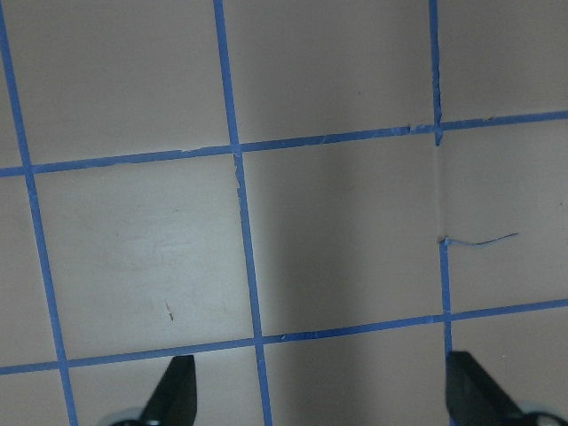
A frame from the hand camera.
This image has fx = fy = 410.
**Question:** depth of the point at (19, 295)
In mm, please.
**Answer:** 492

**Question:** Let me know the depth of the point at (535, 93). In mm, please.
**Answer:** 494

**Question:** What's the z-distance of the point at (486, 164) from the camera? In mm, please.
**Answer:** 503

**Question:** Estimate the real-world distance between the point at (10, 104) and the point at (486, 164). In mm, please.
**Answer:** 562

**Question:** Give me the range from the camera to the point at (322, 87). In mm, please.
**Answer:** 480

